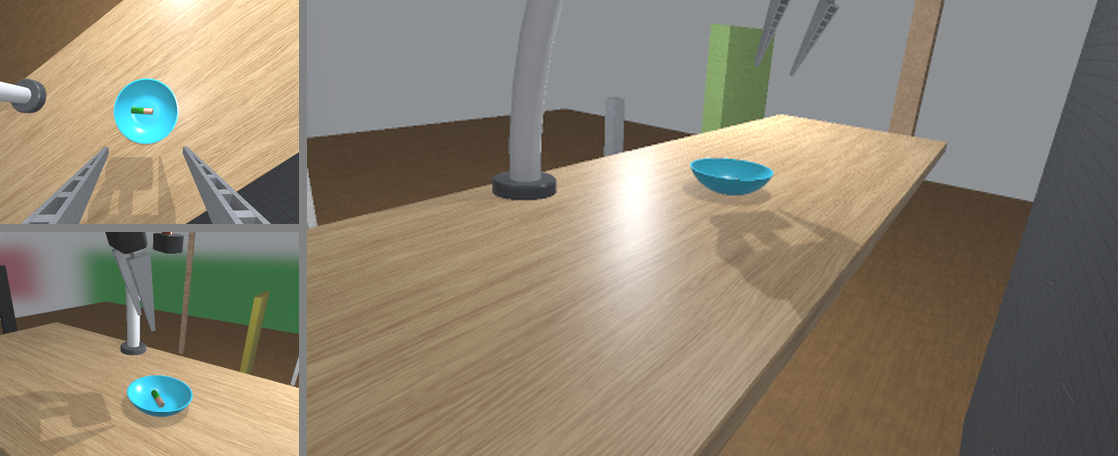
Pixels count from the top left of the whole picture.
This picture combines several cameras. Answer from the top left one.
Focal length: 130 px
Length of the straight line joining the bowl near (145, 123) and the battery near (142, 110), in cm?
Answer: approximately 3.2 centimeters
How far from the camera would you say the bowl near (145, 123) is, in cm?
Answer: approximately 30.5 centimeters
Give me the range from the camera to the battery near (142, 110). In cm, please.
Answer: approximately 29.3 centimeters
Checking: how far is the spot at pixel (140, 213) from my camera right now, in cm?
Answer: approximately 29.6 centimeters
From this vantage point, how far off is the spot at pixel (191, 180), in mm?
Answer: approximately 287 millimeters
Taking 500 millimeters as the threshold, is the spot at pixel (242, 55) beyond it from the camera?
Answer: no
